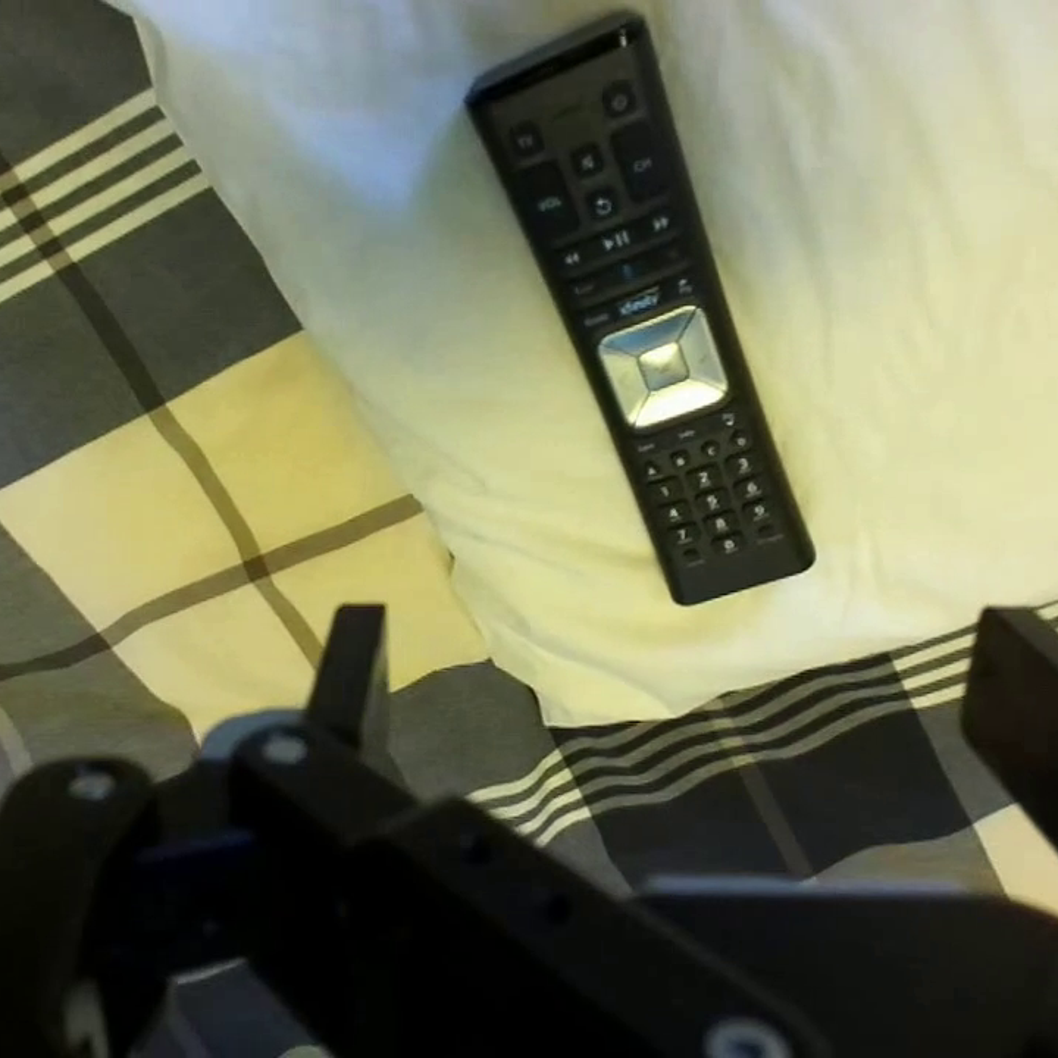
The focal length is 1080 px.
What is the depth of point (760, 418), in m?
0.33
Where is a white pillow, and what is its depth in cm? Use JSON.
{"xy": [1051, 203], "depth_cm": 30.1}
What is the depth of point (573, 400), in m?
0.34
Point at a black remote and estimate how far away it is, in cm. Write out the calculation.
Pixel: (567, 108)
Opposite edges: (571, 336), (721, 288)
Span in pixels = √((721 - 571)² + (336 - 288)²) = 157 px
Physical span ≈ 4.5 cm
Depth = focal length × physical span / span in pixels = 1080 × 4.5 / 157 = 31.0 cm
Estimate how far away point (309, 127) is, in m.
0.31
